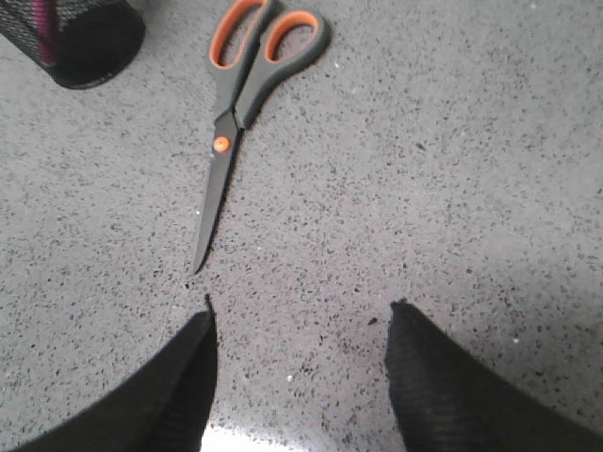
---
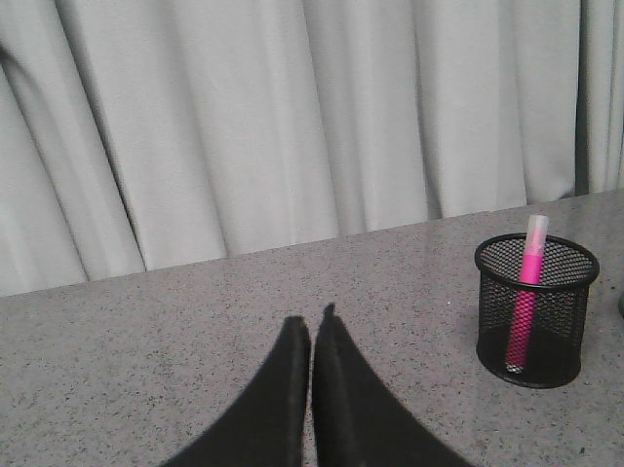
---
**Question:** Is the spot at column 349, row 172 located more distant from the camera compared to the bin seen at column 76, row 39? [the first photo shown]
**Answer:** nope

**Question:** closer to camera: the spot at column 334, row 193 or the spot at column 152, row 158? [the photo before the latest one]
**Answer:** the spot at column 334, row 193

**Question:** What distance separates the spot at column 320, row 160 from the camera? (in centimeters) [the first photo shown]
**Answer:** 27.2 cm

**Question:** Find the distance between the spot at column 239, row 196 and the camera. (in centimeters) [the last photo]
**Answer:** 65.2 cm

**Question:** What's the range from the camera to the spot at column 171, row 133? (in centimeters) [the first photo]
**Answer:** 30.8 cm

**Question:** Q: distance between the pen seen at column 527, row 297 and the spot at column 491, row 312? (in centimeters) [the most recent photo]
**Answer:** 4.4 cm

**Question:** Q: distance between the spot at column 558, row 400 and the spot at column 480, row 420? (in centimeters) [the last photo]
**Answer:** 6.4 cm

